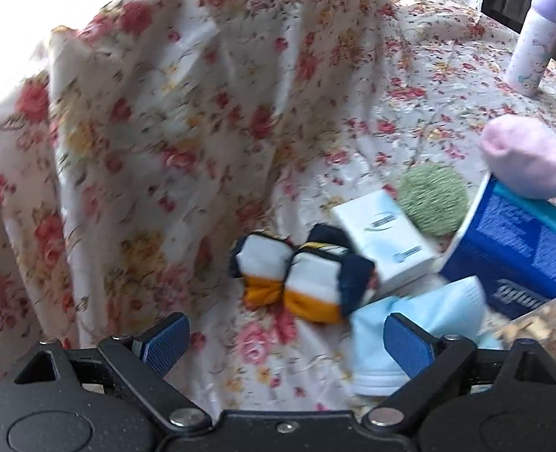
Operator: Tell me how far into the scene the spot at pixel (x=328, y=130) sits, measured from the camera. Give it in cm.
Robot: 33.0 centimetres
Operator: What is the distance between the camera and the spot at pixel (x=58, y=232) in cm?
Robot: 14.7 centimetres
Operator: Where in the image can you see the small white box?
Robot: (x=384, y=238)
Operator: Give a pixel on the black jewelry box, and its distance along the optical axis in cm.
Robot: This photo doesn't show any black jewelry box.
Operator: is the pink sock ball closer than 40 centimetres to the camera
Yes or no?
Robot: yes
